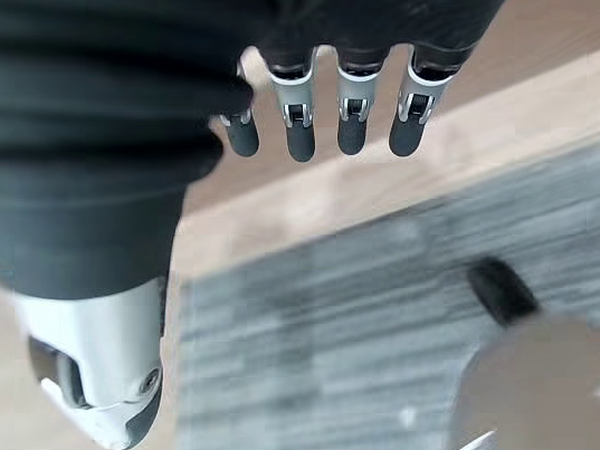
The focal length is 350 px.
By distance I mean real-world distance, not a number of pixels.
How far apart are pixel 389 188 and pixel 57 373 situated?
559mm

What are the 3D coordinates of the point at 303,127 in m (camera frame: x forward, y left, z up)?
(0.169, -0.001, 0.046)

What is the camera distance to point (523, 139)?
1.755ft

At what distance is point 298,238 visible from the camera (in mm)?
653

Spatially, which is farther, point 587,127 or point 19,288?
point 587,127

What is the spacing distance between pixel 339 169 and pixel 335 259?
0.165 metres

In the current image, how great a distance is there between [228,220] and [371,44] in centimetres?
62.0

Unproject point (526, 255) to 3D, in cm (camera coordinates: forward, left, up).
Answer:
(56.2, -34.5, -4.7)

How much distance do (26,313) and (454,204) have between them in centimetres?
62.2

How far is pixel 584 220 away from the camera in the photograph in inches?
21.46

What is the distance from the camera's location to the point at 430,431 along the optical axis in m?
0.572

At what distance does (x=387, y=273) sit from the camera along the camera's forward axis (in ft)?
2.046

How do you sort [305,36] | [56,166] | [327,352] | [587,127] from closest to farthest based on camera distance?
[56,166] < [305,36] < [587,127] < [327,352]

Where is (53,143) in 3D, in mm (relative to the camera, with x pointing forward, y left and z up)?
(44, 31, 10)

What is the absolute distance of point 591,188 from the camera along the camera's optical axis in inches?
21.55

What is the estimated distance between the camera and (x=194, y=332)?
73.0 centimetres

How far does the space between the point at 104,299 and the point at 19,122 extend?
3.3cm

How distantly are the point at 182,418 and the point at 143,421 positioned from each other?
692 millimetres

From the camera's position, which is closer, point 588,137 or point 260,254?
point 588,137

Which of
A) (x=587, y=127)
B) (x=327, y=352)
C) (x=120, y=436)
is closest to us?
(x=120, y=436)

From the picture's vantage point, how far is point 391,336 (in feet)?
1.996

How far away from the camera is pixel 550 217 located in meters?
0.559

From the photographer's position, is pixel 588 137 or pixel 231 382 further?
pixel 231 382
